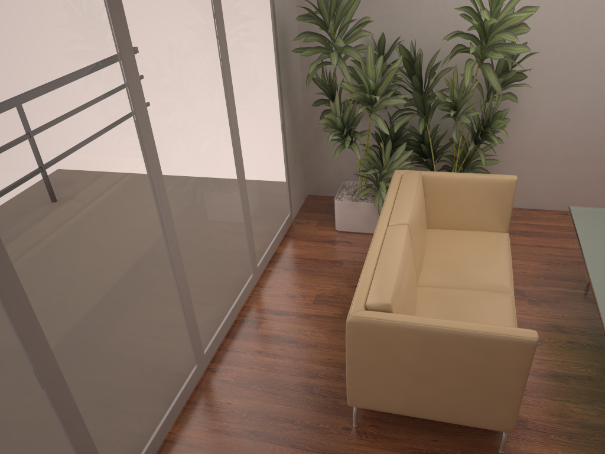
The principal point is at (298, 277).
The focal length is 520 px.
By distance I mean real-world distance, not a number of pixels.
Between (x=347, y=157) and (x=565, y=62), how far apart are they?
1971mm

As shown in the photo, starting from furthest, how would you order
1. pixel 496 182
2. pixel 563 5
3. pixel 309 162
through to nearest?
pixel 309 162 → pixel 563 5 → pixel 496 182

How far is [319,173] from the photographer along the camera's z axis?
17.3ft

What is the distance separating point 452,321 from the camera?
2.43 m

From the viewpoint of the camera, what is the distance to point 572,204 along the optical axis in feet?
15.6

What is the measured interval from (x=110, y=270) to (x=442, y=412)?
1776 millimetres

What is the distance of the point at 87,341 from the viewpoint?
87.4 inches

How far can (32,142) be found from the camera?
1.82 m

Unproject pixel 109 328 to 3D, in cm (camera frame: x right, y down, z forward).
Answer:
(-86, 23, 236)

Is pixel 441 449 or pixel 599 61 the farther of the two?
pixel 599 61

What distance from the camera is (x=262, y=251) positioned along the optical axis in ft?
13.9

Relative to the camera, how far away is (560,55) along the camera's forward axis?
4.12 metres

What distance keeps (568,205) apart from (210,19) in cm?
356

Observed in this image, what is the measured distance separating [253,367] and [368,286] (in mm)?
1100

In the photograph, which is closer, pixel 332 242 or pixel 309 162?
pixel 332 242

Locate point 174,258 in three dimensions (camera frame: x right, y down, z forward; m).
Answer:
(-0.68, -0.11, 2.85)

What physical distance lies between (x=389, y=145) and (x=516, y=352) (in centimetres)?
244

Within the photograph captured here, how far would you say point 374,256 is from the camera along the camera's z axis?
115 inches

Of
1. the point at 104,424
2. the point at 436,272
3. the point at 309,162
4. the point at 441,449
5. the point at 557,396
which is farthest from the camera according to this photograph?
the point at 309,162

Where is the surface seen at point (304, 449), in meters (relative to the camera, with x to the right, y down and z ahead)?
(0.03, 0.94, 2.85)

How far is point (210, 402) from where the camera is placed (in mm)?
3178

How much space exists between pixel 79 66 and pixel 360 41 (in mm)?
3062

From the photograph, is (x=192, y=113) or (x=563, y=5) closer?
(x=192, y=113)
